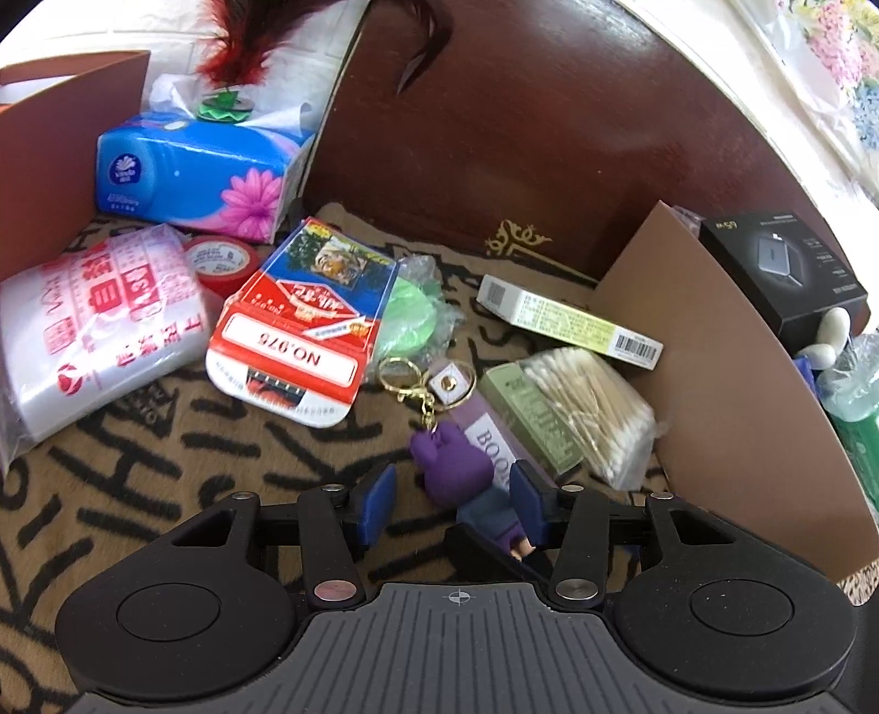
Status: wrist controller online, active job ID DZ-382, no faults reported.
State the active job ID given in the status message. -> DZ-382
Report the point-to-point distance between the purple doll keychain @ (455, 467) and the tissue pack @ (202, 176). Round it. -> 21 centimetres
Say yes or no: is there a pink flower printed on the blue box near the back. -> Yes, there is
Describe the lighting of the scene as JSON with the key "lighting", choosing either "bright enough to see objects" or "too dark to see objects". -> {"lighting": "bright enough to see objects"}
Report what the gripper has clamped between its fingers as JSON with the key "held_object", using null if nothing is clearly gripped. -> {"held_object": null}
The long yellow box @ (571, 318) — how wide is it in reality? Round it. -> 2 centimetres
